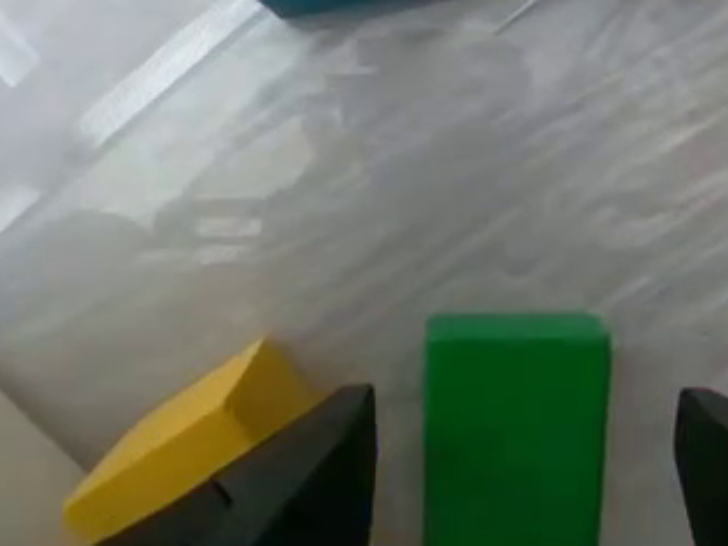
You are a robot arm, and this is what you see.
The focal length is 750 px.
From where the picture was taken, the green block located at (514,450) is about 113 mm away.
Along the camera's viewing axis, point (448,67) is 121 mm out.
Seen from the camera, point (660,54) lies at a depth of 118 mm.
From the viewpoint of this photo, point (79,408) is 137 mm away.
